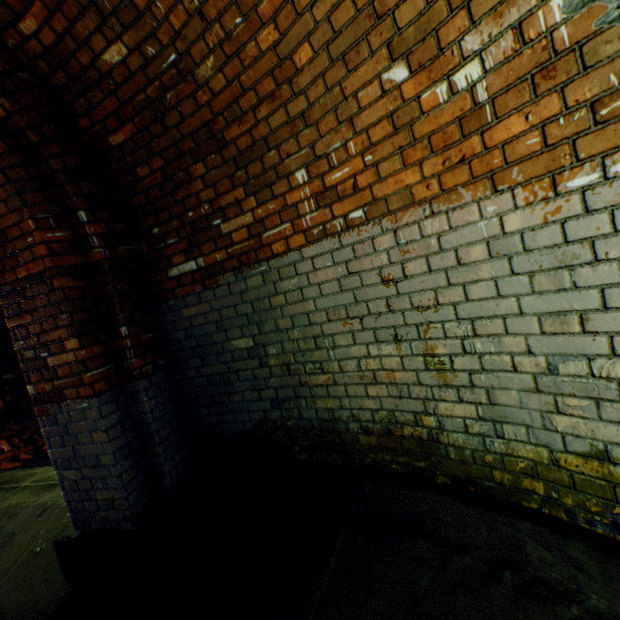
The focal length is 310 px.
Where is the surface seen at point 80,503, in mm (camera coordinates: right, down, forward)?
(-1885, 1590, 2551)

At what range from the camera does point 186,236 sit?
2.61 meters

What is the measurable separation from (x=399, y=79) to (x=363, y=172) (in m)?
0.44

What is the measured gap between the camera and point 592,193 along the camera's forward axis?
1116 mm

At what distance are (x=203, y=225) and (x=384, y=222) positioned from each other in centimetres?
149

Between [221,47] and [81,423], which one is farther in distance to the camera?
[81,423]

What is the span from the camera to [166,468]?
2646mm

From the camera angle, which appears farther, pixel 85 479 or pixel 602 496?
pixel 85 479

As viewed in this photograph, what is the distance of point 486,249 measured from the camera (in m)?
1.45

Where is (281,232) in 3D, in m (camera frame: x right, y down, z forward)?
(-0.20, -0.55, 2.20)

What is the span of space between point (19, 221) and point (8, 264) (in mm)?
388

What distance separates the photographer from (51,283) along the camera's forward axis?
2314 millimetres

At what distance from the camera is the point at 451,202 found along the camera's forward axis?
1503 mm

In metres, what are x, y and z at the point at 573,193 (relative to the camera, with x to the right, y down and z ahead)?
(0.98, -0.44, 1.16)

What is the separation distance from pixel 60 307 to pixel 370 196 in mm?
2370

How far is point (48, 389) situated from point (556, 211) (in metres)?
3.45

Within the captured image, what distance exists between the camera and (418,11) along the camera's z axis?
1345mm

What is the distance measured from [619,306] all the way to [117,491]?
129 inches

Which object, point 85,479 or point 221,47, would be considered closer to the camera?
point 221,47

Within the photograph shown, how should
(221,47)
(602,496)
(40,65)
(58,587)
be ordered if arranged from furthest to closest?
(58,587)
(40,65)
(221,47)
(602,496)

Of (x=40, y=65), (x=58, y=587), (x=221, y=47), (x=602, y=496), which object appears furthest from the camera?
(x=58, y=587)

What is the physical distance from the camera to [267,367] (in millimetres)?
2541

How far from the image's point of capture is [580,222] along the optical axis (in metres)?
1.16
